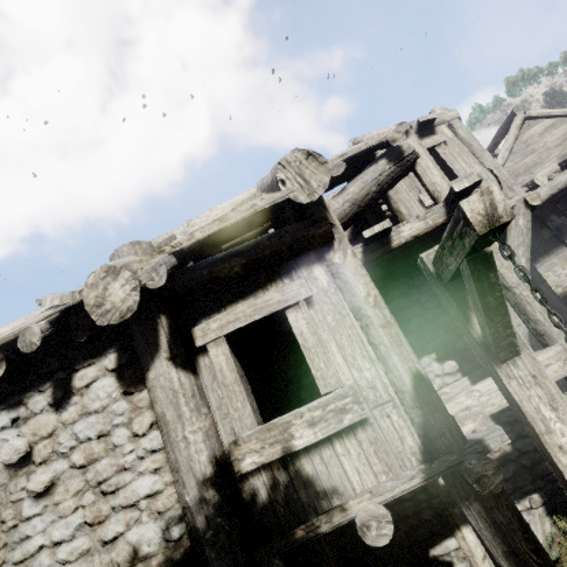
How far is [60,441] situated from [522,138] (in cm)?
1954

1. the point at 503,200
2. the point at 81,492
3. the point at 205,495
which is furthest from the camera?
the point at 81,492

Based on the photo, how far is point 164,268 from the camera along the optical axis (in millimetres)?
3950

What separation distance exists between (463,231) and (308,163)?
7.92 ft

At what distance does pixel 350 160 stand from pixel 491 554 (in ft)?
26.2

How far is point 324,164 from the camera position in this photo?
4.38 meters

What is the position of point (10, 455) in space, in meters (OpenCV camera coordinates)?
(-2.77, 1.72, 4.53)

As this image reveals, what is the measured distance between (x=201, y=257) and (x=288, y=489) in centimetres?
654

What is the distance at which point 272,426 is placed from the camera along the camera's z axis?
4363mm

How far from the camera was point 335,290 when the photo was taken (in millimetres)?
4737

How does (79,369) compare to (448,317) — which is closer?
(79,369)

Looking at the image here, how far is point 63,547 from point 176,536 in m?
1.13

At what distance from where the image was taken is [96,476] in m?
4.47

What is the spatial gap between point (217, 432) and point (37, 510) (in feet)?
6.29

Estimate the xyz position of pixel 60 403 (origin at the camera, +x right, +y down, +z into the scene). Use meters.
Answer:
(-2.38, 1.26, 4.75)

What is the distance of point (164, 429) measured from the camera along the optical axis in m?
4.38

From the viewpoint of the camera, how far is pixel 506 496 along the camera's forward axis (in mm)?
3974

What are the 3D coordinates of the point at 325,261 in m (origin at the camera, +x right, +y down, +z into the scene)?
(0.46, -0.26, 4.82)

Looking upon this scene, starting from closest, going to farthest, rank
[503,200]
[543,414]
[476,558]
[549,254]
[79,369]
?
[503,200] < [543,414] < [79,369] < [476,558] < [549,254]

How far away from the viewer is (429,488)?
8265 mm

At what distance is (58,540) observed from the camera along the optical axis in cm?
434

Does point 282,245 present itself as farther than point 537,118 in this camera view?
No

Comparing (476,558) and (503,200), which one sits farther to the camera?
(476,558)
